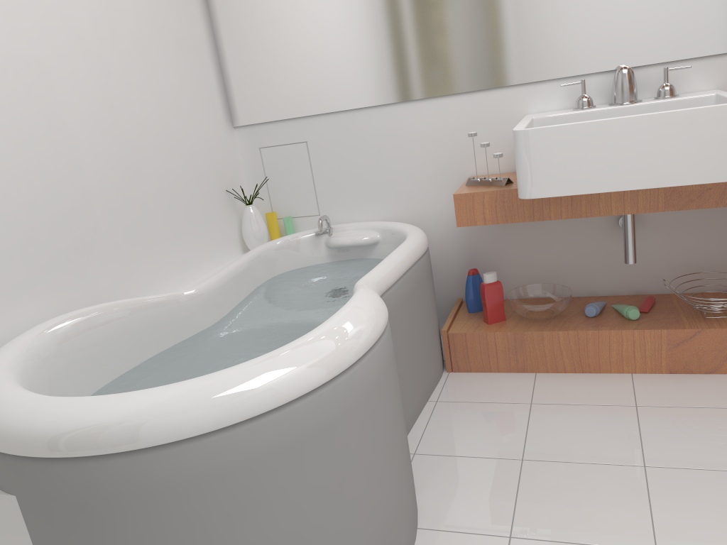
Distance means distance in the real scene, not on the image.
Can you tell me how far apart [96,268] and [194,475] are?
1117mm

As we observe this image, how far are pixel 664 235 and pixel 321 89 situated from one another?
1493 millimetres

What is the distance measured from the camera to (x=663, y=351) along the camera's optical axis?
2.20 m

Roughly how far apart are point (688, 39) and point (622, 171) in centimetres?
68

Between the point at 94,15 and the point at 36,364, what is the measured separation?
3.90ft

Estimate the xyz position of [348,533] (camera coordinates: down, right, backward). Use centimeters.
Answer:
(55, -3, -132)

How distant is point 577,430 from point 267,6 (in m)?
2.03

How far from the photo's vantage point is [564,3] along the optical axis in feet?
7.43

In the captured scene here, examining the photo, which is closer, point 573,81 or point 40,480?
point 40,480

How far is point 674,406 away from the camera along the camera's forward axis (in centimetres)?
201

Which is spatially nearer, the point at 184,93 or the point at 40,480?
the point at 40,480

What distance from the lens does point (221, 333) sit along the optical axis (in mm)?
2052

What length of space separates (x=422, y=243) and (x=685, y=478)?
1119 millimetres

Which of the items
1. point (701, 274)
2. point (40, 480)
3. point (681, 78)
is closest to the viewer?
point (40, 480)

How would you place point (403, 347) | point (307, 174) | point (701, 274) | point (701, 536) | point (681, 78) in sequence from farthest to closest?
point (307, 174) → point (701, 274) → point (681, 78) → point (403, 347) → point (701, 536)

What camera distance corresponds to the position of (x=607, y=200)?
2097mm

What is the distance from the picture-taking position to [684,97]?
2.13 metres

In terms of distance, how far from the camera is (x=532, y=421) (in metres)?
2.06

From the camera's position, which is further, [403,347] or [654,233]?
[654,233]

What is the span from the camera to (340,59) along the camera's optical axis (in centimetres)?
259

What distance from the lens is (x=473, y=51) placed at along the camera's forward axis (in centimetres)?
241

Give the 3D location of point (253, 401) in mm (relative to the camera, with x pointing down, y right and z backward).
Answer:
(235, -200, -1147)

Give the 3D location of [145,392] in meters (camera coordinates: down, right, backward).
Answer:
(0.22, -0.40, -1.15)
